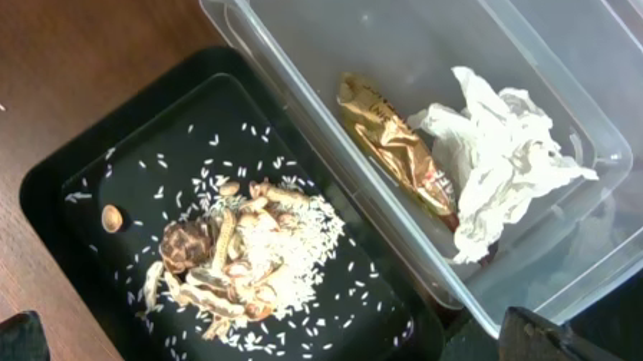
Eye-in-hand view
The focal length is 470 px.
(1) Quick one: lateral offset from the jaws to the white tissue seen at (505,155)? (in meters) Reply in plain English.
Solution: To be in line with the white tissue seen at (505,155), the fingertips should slide 0.154m right.
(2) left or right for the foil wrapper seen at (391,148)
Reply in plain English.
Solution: The side of the gripper that the foil wrapper seen at (391,148) is on is the right.
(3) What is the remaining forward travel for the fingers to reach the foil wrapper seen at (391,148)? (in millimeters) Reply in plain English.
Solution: The remaining forward travel before the fingers are even with the foil wrapper seen at (391,148) is 234mm.
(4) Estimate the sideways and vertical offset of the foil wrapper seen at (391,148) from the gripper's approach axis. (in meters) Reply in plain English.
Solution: To line the gripper up with the foil wrapper seen at (391,148) in its own frame, it should move 0.081m right and 0.060m down.
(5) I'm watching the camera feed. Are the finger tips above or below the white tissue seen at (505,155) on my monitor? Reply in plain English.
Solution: The finger tips appear below the white tissue seen at (505,155) in the photo.
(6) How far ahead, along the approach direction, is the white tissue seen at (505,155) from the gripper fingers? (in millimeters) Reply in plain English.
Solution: The axial distance from the jaws to the white tissue seen at (505,155) is 215mm.
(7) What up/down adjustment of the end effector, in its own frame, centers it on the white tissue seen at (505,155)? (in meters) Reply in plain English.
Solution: The gripper's vertical error to the white tissue seen at (505,155), expressed in its own frame, is 0.057m down.
